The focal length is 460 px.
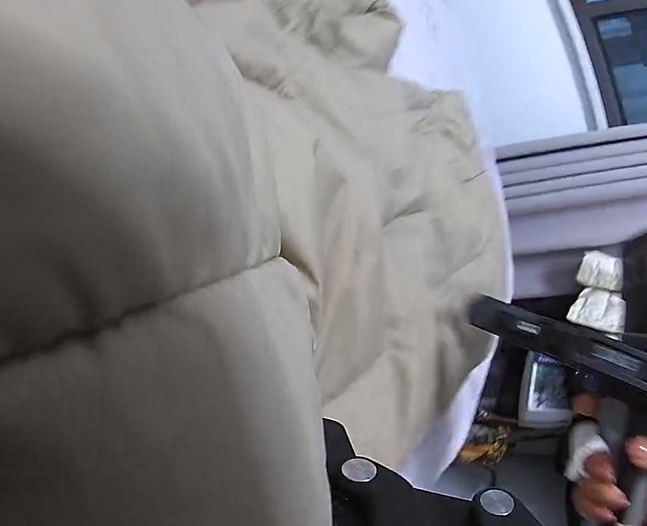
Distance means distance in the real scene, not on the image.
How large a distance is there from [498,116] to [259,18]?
132.8 centimetres

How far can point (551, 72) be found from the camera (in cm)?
124.5

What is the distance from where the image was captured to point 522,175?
4.129 feet

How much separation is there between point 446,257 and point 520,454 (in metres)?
1.320

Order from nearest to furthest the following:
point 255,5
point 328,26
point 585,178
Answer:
point 255,5, point 328,26, point 585,178

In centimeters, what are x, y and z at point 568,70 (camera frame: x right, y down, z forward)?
(80.7, -58.4, 121.5)

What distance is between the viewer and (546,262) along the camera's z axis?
1.293m

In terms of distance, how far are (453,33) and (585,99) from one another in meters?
0.662

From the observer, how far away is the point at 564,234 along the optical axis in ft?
4.043

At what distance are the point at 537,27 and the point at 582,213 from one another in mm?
601

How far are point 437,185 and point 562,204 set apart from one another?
1038mm

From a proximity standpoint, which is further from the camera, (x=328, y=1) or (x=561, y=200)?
(x=561, y=200)

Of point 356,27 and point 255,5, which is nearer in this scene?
point 255,5

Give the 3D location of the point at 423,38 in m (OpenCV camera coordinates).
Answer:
(0.176, -0.350, 0.662)

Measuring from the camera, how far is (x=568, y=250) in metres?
1.251

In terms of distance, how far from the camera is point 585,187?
45.60 inches

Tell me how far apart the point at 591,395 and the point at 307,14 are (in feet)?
0.970

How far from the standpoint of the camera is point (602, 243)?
1178mm

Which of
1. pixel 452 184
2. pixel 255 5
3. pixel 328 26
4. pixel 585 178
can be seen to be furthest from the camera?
pixel 585 178

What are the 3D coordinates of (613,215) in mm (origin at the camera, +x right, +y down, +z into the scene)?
(865, -132, 1149)

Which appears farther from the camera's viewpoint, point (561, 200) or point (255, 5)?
point (561, 200)

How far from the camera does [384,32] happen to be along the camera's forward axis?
1.063ft

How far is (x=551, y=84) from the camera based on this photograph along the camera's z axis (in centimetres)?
125.1
